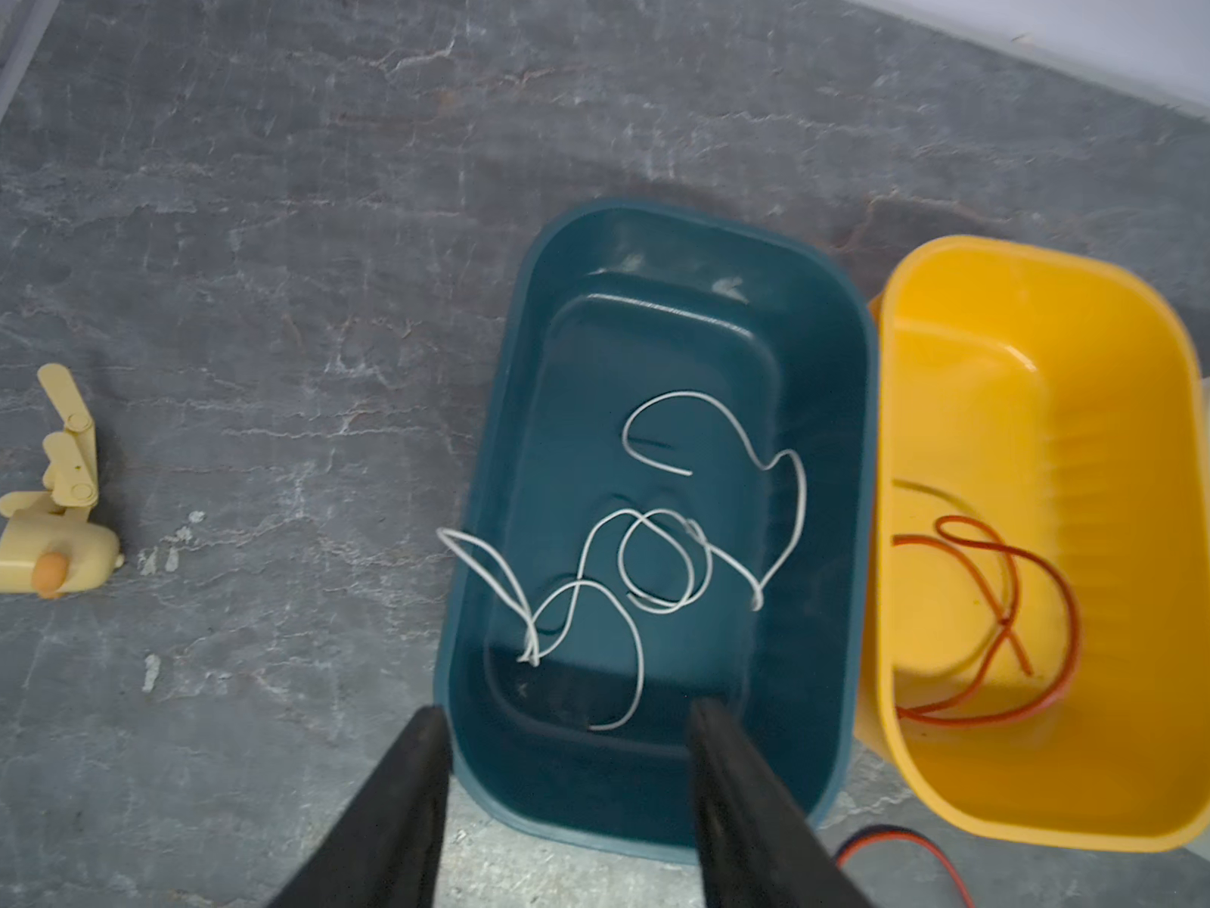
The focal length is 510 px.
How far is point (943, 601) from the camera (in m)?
0.279
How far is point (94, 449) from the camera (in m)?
0.239
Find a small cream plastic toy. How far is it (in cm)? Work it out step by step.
Pixel: (58, 553)
Endpoints: (52, 598), (77, 388)
Apparent size = √((77 − 52)² + (598 − 388)²) = 211 px
Actual size ≈ 8.9 cm
Depth = focal length × actual size ÷ apparent size = 510 × 8.9 ÷ 211 = 21.5 cm
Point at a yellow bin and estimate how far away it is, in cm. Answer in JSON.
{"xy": [1041, 433], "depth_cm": 30.0}
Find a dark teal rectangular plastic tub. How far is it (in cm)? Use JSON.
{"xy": [663, 297], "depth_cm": 28.0}
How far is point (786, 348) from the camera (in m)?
0.277
